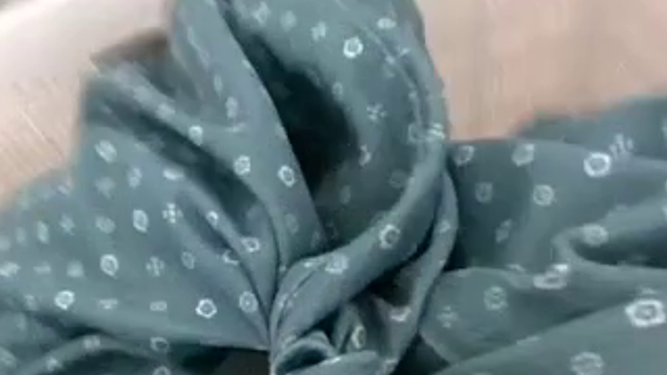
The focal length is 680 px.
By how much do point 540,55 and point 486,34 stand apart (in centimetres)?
2.9

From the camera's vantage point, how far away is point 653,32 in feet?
0.775

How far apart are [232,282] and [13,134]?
156 mm

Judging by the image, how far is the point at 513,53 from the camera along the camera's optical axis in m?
0.267

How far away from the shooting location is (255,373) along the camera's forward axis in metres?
0.088

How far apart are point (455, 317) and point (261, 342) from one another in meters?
0.032

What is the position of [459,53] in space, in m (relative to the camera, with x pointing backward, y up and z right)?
(-0.260, 0.048, 0.044)

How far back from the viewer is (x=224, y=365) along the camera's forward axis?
91 millimetres

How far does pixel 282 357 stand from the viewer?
9.1 cm

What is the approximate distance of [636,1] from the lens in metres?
0.238

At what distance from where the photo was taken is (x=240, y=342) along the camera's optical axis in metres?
0.099

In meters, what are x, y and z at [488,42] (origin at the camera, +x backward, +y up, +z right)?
(-0.259, 0.051, 0.054)

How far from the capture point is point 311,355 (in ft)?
0.306

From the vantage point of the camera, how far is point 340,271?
0.331ft

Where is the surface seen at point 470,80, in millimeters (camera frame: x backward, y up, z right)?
(-270, 40, 50)
